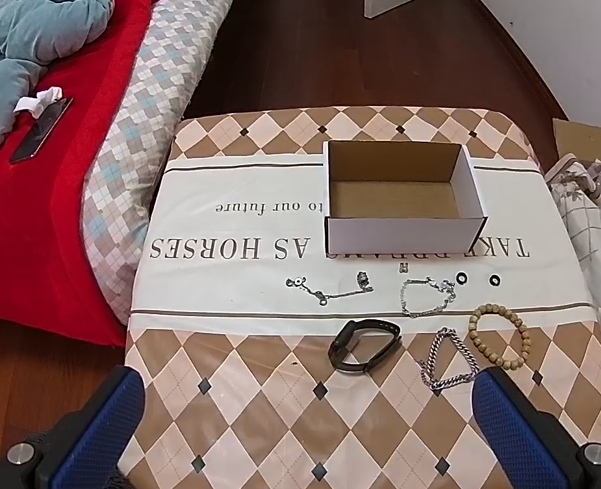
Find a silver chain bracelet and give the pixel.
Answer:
[450, 369]

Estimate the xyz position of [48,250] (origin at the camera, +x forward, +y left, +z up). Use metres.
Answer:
(0.522, 0.385, -0.007)

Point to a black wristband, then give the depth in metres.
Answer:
[364, 343], 0.413 metres

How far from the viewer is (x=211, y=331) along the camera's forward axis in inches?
16.89

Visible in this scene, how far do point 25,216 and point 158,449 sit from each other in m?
0.40

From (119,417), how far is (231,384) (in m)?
0.32

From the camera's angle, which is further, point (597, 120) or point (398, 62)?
point (398, 62)

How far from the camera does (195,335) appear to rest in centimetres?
42.5

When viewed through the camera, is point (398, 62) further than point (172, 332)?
Yes

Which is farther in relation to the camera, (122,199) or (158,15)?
(158,15)

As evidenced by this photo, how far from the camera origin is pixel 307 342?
1.365ft

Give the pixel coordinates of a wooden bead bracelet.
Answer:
(499, 336)

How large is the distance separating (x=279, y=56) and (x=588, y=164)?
1.25 metres

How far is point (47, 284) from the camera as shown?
56.7cm

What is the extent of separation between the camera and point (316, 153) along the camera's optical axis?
57.0 cm

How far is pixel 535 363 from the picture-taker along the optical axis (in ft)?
1.25

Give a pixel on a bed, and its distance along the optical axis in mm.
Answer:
(57,77), 699 mm

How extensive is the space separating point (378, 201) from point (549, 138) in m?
1.14

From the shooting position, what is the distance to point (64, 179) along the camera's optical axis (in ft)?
1.66

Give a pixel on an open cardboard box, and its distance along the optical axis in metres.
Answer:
(405, 237), 0.442 metres

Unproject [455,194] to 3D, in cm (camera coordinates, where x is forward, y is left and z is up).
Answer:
(50.5, -20.8, 6.8)

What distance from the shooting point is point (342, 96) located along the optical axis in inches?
53.84

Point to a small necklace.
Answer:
(323, 296)
